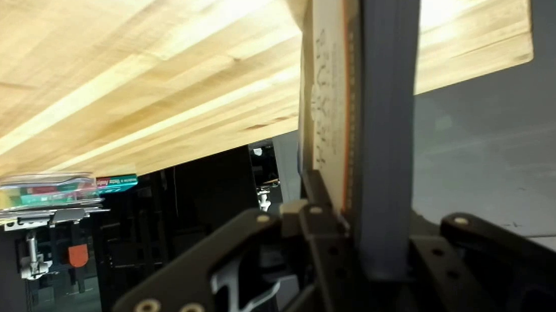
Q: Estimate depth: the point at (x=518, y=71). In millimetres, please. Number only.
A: 1067
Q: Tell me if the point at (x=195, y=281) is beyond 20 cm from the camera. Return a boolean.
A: false
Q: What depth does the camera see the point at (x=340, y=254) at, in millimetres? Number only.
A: 97
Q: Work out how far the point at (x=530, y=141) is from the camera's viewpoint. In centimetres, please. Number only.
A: 103.9
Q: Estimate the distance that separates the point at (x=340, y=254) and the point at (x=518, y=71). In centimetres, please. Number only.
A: 120.9
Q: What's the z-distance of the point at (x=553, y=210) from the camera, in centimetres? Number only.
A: 100.1
